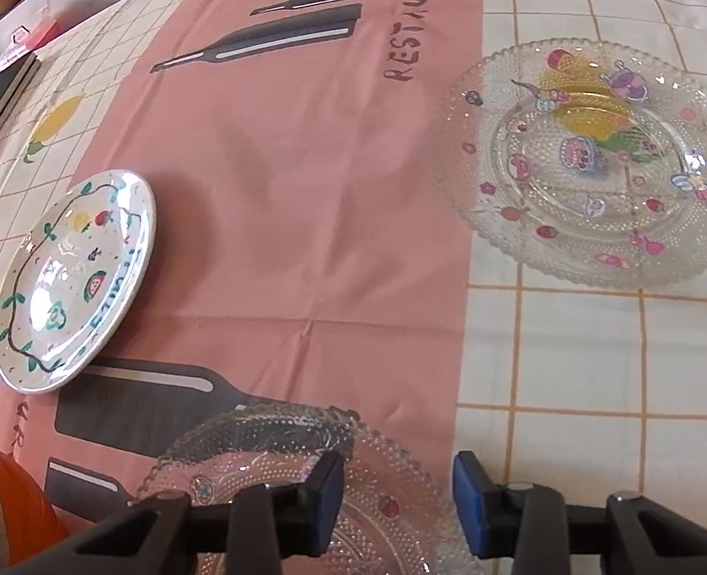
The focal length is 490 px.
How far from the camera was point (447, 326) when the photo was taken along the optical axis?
17.8cm

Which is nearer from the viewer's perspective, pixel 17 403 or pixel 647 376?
pixel 647 376

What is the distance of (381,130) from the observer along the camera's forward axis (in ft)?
0.761

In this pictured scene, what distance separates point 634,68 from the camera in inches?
7.79

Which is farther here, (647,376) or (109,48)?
(109,48)

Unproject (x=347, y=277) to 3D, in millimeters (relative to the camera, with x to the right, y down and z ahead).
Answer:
(-3, -4, 200)

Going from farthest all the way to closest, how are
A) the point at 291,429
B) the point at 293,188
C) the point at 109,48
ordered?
the point at 109,48
the point at 293,188
the point at 291,429

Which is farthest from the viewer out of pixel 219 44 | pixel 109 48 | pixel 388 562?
pixel 109 48

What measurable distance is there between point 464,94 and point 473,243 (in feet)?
0.288

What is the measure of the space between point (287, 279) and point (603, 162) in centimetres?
14.7

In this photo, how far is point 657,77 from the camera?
0.193 meters

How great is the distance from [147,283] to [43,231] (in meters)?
0.118

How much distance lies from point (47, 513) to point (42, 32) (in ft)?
6.619

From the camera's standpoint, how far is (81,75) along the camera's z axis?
405mm

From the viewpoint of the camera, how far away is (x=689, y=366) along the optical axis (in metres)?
0.143

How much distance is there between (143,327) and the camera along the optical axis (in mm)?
223

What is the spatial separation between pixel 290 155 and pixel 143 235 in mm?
86

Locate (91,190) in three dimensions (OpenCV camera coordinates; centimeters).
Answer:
(-16.7, -6.6, 27.6)

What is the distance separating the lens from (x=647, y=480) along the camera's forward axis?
0.432 feet

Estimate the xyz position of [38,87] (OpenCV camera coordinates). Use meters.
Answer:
(-0.371, -0.245, 0.450)

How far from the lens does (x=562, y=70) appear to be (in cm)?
21.1

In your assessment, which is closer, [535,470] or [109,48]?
[535,470]

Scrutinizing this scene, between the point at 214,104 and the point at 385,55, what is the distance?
10.9 centimetres
